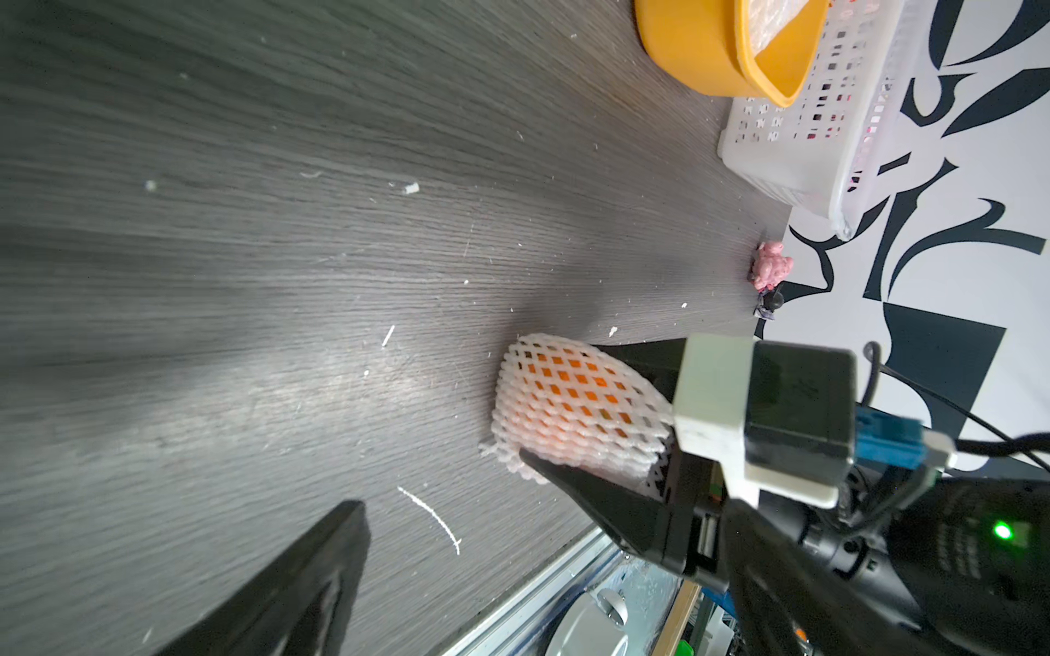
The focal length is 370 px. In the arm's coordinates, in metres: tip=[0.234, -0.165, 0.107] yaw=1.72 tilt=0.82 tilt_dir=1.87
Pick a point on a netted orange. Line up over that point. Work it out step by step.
Netted orange: pixel (572, 408)
Where the gripper would land: (375, 387)
Error right in the image ≈ 0.071 m
Error up in the image ≈ -0.021 m
Image right, in the arm's axes = (cos(yaw), sin(yaw)) = (cos(1.72), sin(1.72)) = (-0.149, 0.989)
Image up, in the arm's axes = (-sin(yaw), cos(yaw)) = (-0.989, -0.149)
Move = error right · image right + error up · image up = 0.071 · (-0.149, 0.989) + (-0.021) · (-0.989, -0.149) = (0.010, 0.073) m
New position = tip + move = (0.234, -0.165) + (0.010, 0.073) = (0.244, -0.092) m
Distance to move = √(0.010² + 0.073²) = 0.074 m
Lined up before the move (within 0.02 m)? 0.074 ≥ 0.02, so no
